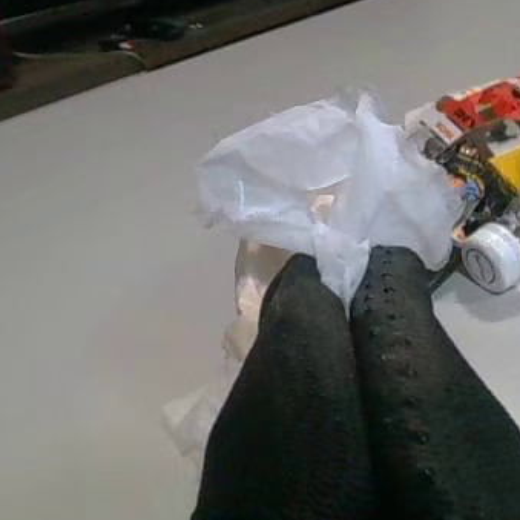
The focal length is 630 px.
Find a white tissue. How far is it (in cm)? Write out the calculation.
Pixel: (263, 178)
Opposite edges: (243, 237), (429, 161)
Size in the image = √((429 - 243)² + (237 - 161)²) = 201 px
Actual size ≈ 3.3 cm
Distance from the camera = focal length · actual size / size in the image = 630 · 3.3 / 201 = 10.3 cm
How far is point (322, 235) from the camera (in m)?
0.094
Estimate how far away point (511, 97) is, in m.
0.356
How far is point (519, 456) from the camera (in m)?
0.062
